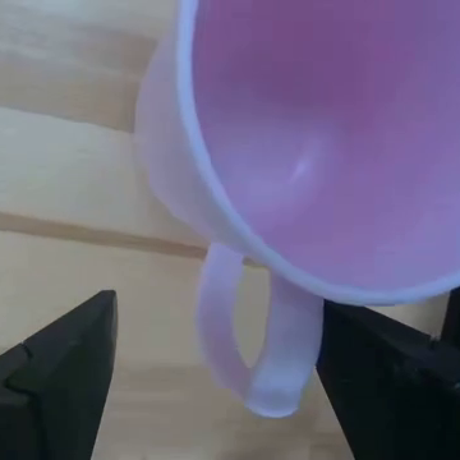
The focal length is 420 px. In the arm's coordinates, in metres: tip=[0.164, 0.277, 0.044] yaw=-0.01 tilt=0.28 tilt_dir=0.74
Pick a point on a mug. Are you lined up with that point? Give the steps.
Mug: at (358, 127)
Where the gripper would land: (168, 255)
Error right in the image ~ 0.068 m
Error up in the image ~ 0.050 m
Image right, in the arm's axes = (cos(yaw), sin(yaw)) = (cos(-0.01), sin(-0.01)) = (1.000, -0.010)
Image up, in the arm's axes = (-sin(yaw), cos(yaw)) = (0.010, 1.000)
Move = error right * image right + error up * image up = 0.068 * (1.000, -0.010) + 0.050 * (0.010, 1.000) = (0.069, 0.049) m
New position = tip + move = (0.164, 0.277) + (0.069, 0.049) = (0.233, 0.326) m
Length of the move = sqrt(0.069**2 + 0.049**2) = 0.085 m
Lined up (within 0.02 m)? 0.085 >= 0.02, so no
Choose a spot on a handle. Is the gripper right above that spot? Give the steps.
Handle: at (267, 385)
Where the gripper would land: (168, 255)
Error right in the image ~ 0.009 m
Error up in the image ~ -0.015 m
Image right, in the arm's axes = (cos(yaw), sin(yaw)) = (cos(-0.01), sin(-0.01)) = (1.000, -0.010)
Image up, in the arm's axes = (-sin(yaw), cos(yaw)) = (0.010, 1.000)
Move = error right * image right + error up * image up = 0.009 * (1.000, -0.010) + (-0.015) * (0.010, 1.000) = (0.009, -0.015) m
New position = tip + move = (0.164, 0.277) + (0.009, -0.015) = (0.173, 0.262) m
Length of the move = sqrt(0.009**2 + (-0.015)**2) = 0.017 m
Lined up (within 0.02 m)? 0.017 < 0.02, so yes
